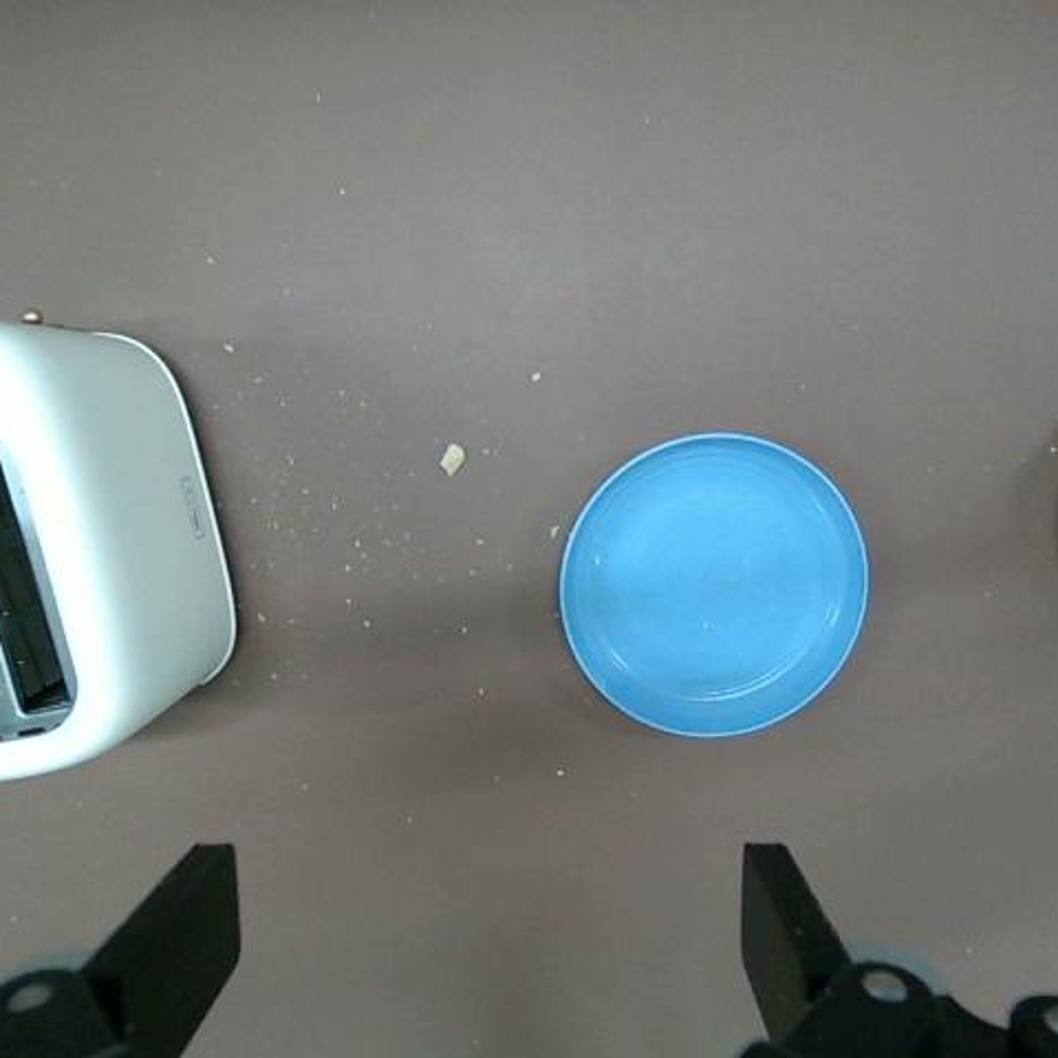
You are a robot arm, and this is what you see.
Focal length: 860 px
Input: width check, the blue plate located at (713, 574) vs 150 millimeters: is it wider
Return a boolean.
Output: True
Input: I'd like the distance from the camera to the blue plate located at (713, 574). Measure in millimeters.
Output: 562
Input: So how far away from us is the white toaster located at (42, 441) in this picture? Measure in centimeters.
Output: 39.0
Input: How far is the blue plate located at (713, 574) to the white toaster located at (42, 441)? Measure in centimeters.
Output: 38.8
